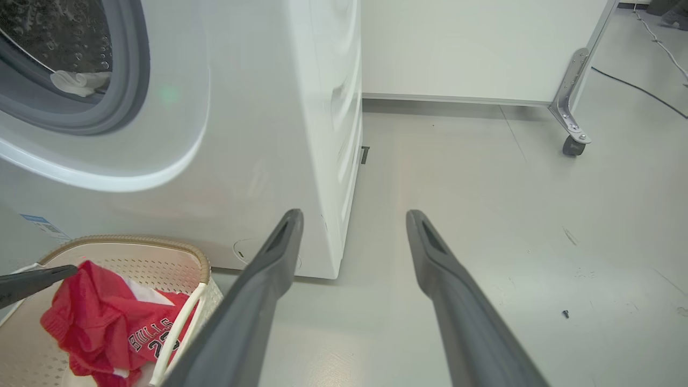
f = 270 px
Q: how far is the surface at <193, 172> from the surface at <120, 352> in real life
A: Looks like 239 millimeters.
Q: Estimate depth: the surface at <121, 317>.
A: It's about 308 millimeters away.
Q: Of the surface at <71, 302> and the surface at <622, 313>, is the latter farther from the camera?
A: yes
